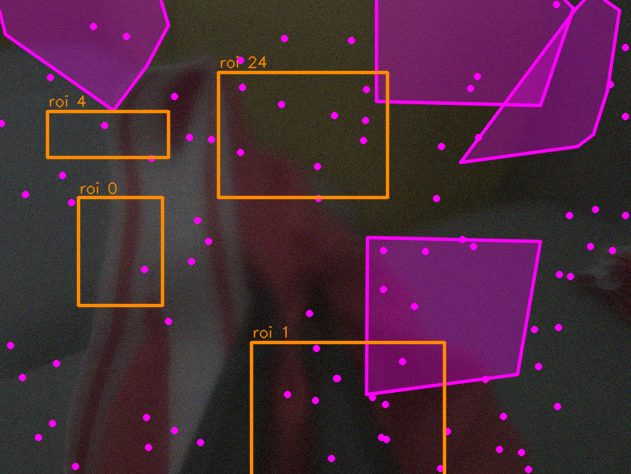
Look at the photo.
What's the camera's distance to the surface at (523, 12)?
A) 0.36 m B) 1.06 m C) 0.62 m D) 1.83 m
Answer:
C)
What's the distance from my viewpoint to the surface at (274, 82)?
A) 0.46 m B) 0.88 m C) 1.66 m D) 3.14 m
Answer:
B)
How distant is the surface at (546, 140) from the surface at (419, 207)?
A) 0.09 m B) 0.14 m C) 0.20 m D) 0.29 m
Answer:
D)
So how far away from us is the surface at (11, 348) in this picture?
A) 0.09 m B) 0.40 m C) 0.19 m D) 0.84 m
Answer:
B)
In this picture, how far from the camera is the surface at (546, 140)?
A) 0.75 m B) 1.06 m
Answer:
A)
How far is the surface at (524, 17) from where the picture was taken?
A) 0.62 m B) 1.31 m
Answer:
A)
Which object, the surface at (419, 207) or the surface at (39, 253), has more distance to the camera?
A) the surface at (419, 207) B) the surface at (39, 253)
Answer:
A)
